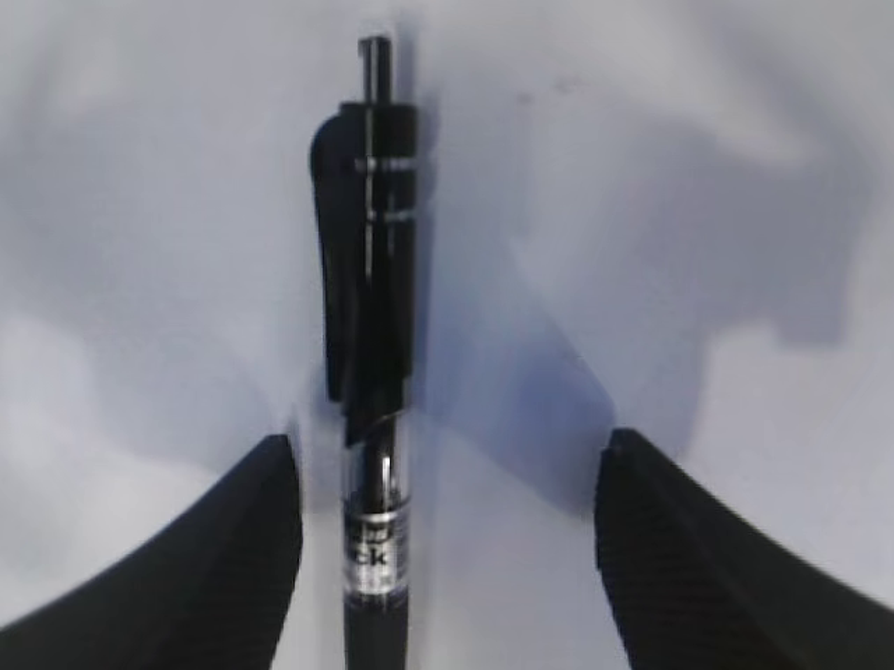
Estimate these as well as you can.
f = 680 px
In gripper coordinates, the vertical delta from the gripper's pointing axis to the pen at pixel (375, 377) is 0.018 m up.
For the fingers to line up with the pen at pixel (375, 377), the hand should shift 0.011 m to the left.
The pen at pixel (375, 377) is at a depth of 0.109 m.
